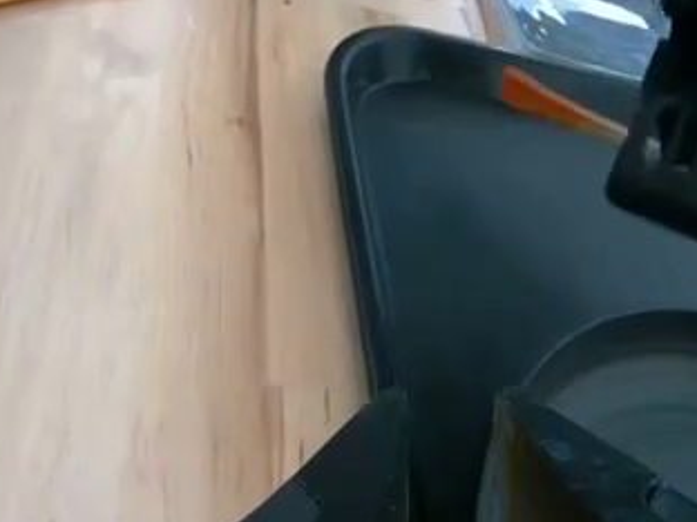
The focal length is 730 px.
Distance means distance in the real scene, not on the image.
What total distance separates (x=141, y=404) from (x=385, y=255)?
0.392 feet

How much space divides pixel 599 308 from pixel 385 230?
0.348 ft

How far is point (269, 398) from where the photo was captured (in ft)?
0.815

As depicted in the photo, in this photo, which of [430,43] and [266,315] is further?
[430,43]

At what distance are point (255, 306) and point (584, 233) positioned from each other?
0.588 feet

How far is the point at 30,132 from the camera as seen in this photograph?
0.297m

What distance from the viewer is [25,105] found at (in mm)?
306

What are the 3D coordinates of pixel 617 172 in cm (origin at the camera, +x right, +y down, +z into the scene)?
(8.5, -2.8, 22.3)

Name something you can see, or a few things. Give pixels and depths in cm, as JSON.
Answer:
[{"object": "fork", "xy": [564, 108], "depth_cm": 41.8}]

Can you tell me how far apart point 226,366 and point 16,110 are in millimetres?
143

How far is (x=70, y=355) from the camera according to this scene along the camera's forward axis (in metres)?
0.239

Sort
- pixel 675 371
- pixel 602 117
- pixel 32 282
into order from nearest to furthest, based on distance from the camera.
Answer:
pixel 32 282 < pixel 675 371 < pixel 602 117

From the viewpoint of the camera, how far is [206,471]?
0.225 meters

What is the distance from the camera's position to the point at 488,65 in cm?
41.0

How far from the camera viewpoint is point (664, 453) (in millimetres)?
274

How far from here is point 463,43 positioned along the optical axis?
40.2 centimetres

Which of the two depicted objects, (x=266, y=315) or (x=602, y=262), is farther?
(x=602, y=262)

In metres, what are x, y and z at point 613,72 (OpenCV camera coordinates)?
(0.175, -0.124, 0.471)
